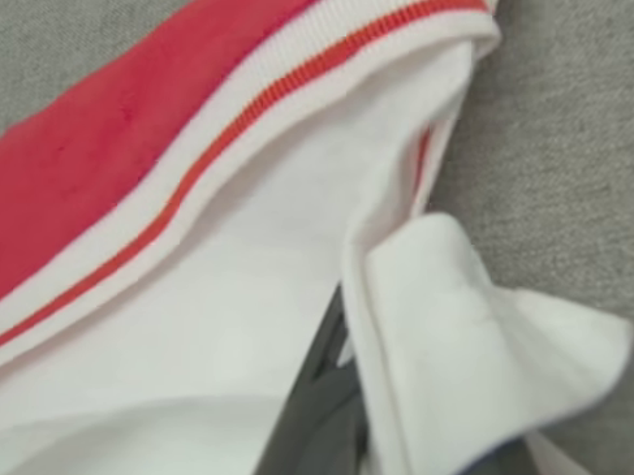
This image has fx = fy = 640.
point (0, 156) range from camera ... 142 millimeters
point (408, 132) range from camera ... 93 millimeters
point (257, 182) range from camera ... 108 millimeters
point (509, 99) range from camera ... 100 millimeters
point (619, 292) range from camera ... 84 millimeters
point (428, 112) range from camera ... 92 millimeters
